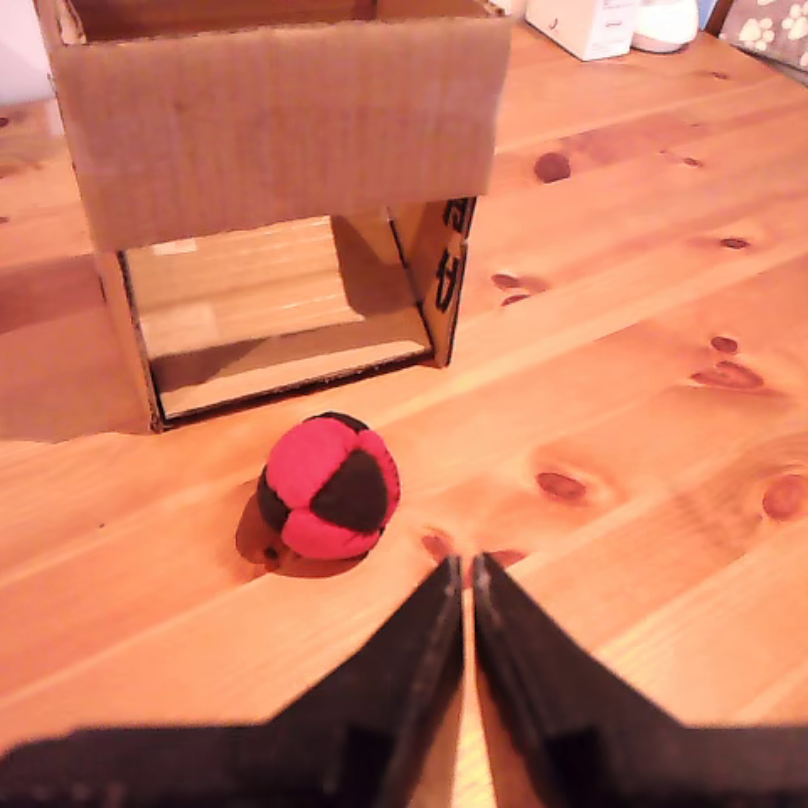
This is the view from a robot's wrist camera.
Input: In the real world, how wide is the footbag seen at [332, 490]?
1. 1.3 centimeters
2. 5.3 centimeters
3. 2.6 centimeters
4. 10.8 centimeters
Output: 2.
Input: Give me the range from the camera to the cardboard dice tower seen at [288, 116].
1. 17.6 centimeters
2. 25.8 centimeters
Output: 2.
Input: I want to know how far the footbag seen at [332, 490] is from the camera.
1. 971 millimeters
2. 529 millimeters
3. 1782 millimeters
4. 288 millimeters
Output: 4.
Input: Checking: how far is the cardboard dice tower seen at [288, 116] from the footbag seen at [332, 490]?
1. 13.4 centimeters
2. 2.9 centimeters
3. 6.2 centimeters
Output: 1.
